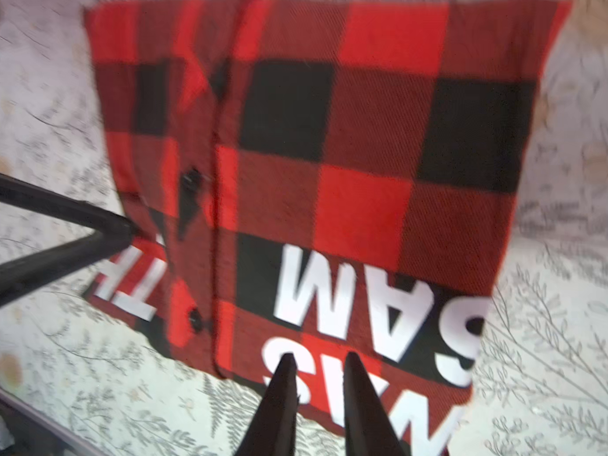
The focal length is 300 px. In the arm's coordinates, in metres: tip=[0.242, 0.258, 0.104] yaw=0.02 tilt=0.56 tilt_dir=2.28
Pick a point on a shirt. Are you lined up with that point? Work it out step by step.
Shirt: at (359, 151)
Spot straight below the gripper: (352, 314)
Gap right in the picture ≈ 0.003 m
Gap up in the picture ≈ 0.069 m
Picture right, in the arm's axes = (cos(yaw), sin(yaw)) = (cos(0.02), sin(0.02)) = (1.000, 0.020)
Picture up, in the arm's axes = (-sin(yaw), cos(yaw)) = (-0.020, 1.000)
Move = gap right * picture right + gap up * picture up = 0.003 * (1.000, 0.020) + 0.069 * (-0.020, 1.000) = (0.002, 0.069) m
New position = tip + move = (0.242, 0.258) + (0.002, 0.069) = (0.244, 0.327) m
Distance to move = sqrt(0.002^2 + 0.069^2) = 0.069 m
Lined up (within 0.02 m)? 0.069 >= 0.02, so no
